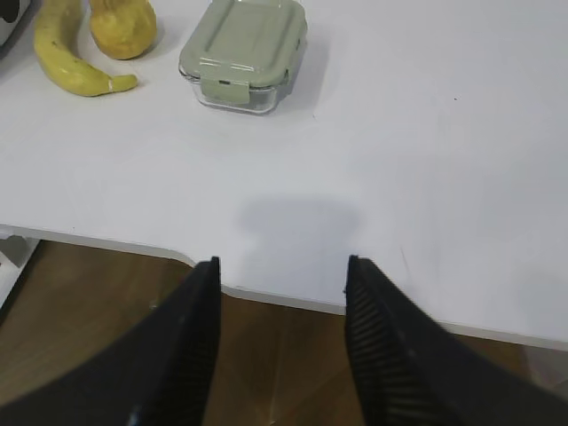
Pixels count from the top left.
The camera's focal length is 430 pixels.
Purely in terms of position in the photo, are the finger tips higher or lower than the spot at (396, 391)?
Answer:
Higher.
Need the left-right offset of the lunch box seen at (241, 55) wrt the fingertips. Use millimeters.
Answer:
Left 29 mm.
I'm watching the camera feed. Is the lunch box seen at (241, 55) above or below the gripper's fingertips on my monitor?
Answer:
Above.
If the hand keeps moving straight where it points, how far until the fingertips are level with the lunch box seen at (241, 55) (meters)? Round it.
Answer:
0.31 m.
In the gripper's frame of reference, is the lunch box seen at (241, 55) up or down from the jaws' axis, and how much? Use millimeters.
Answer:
Up 27 mm.
